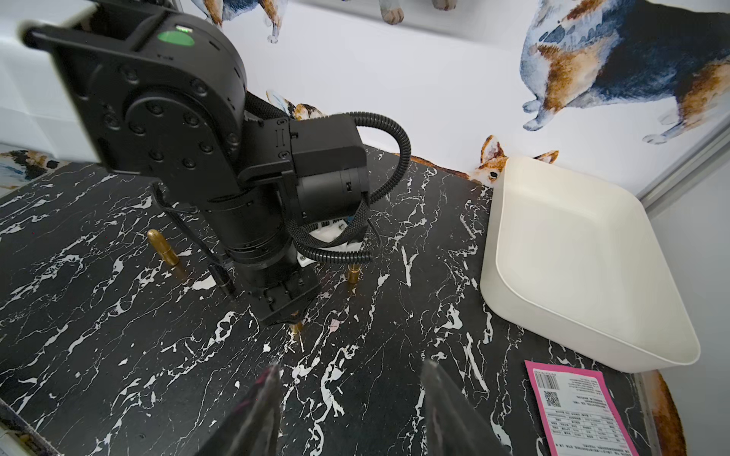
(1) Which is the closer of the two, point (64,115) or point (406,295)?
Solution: Point (64,115).
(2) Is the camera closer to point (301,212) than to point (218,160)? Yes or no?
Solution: No.
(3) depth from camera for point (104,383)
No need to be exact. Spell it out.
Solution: Three hundred nineteen millimetres.
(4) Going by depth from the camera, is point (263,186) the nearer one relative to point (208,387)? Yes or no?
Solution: Yes.
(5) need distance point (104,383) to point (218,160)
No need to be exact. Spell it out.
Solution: Three hundred seventy-three millimetres.
